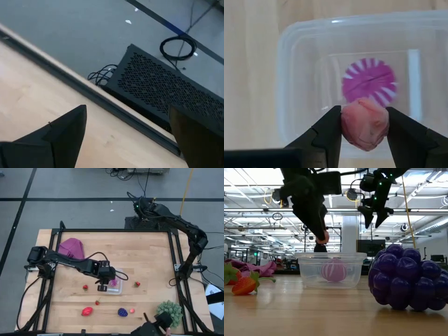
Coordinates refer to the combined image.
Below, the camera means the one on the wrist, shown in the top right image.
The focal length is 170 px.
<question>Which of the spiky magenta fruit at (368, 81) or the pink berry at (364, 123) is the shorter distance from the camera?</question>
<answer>the pink berry</answer>
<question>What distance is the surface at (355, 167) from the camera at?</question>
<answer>~191 mm</answer>
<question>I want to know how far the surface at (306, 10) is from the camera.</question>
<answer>~220 mm</answer>
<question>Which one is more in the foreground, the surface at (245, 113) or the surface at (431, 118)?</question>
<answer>the surface at (431, 118)</answer>
